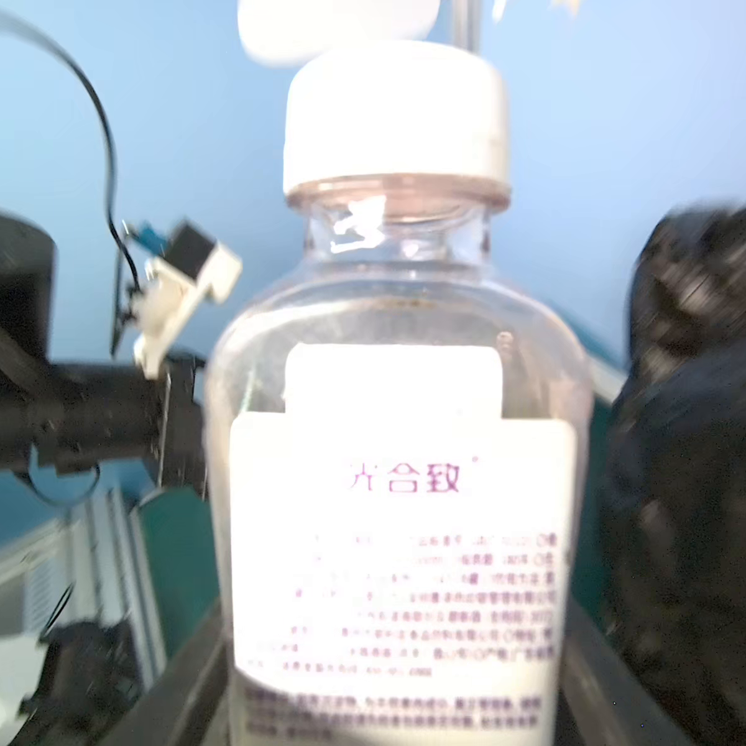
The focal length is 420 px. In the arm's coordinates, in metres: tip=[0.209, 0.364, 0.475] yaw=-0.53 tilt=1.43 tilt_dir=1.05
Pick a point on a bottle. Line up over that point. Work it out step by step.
Bottle: at (396, 452)
Spot straight below the gripper: (369, 586)
Error right in the image ≈ 0.007 m
Error up in the image ≈ -0.004 m
Image right, in the arm's axes = (cos(yaw), sin(yaw)) = (cos(-0.53), sin(-0.53)) = (0.863, -0.506)
Image up, in the arm's axes = (-sin(yaw), cos(yaw)) = (0.506, 0.863)
Move = error right × image right + error up × image up = 0.007 × (0.863, -0.506) + (-0.004) × (0.506, 0.863) = (0.004, -0.007) m
New position = tip + move = (0.209, 0.364) + (0.004, -0.007) = (0.213, 0.357) m
Length of the move = √(0.004² + (-0.007)²) = 0.008 m
Lined up before the move (within 0.02 m)? 0.008 < 0.02, so yes
